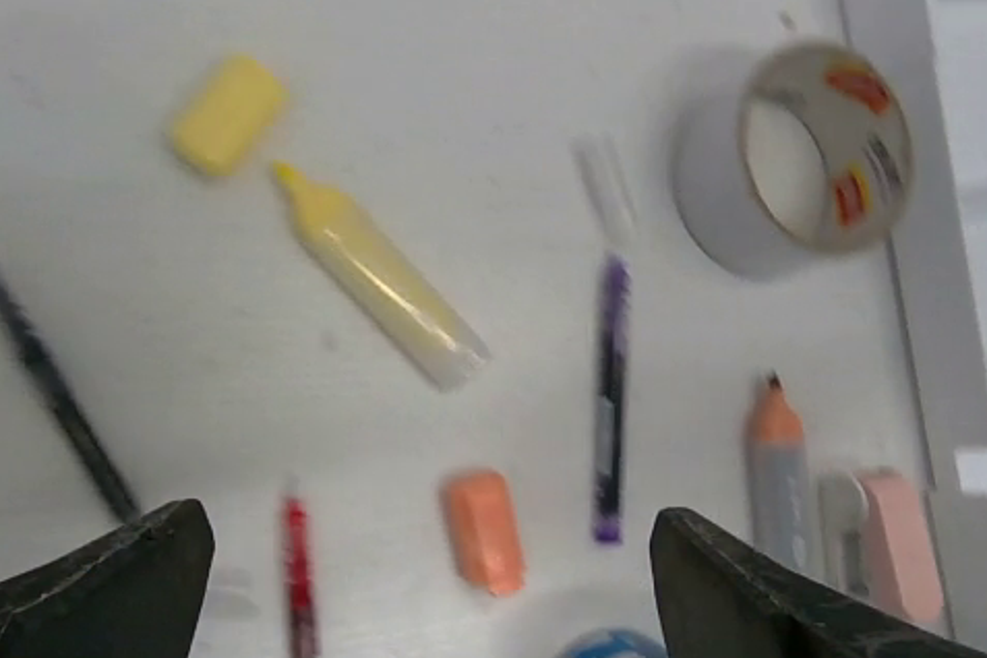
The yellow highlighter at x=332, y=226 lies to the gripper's left.
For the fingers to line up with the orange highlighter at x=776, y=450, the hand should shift 0.141 meters to the right.
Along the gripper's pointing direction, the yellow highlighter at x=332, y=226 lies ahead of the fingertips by 0.160 meters.
